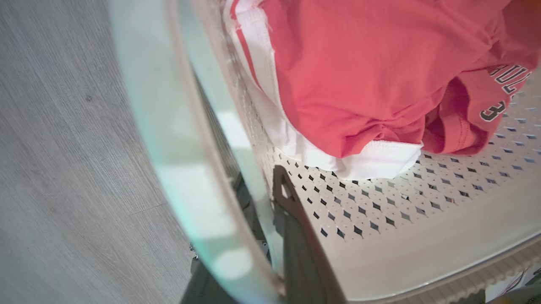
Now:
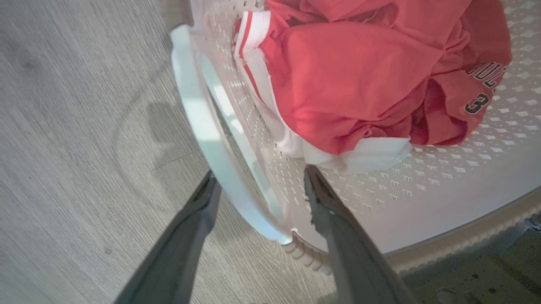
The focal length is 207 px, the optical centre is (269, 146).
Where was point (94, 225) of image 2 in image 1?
[80, 71]
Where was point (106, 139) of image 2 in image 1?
out of view
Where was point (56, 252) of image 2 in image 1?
[41, 96]
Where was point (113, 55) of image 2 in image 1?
out of view
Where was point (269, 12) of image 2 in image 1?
out of view
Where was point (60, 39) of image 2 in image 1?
out of view
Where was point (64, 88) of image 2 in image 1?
out of view
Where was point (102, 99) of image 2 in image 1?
out of view
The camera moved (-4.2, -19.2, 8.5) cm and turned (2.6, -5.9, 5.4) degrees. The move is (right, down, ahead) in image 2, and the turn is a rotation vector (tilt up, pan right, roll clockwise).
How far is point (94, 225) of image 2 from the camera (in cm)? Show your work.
Match in image 1: (80, 71)
Lens distortion: too large to triangulate
Depth ≈ 27.8 cm
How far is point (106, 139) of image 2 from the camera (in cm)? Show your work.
Match in image 1: out of view, so can't triangulate
Depth ≈ 24.7 cm
